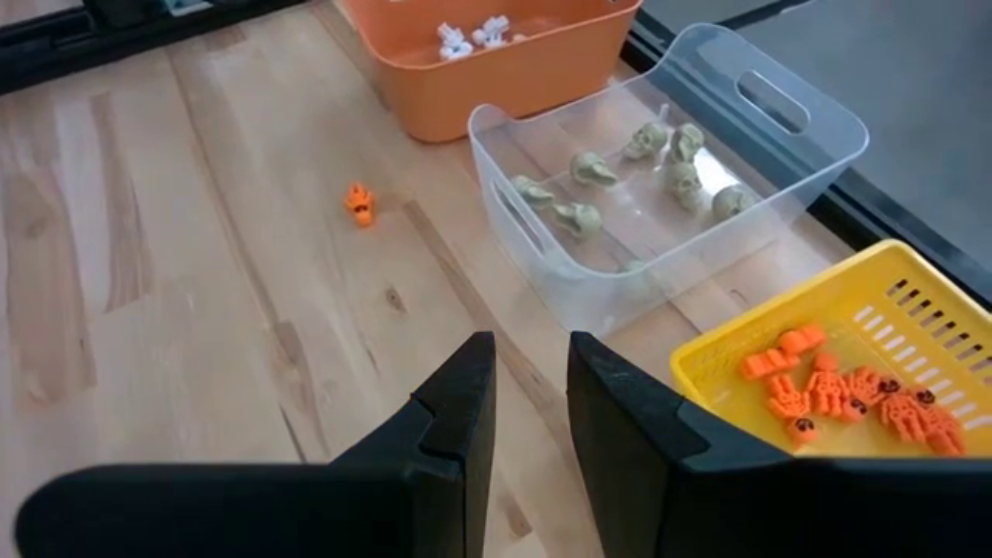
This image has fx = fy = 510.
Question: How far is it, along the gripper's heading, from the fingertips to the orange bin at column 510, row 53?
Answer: around 26.7 cm

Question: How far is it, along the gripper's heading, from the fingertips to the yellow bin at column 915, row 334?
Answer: around 14.4 cm

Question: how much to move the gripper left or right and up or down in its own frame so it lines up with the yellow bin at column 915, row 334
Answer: right by 21.5 cm, then down by 6.6 cm

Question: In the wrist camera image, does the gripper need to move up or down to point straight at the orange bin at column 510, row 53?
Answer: up

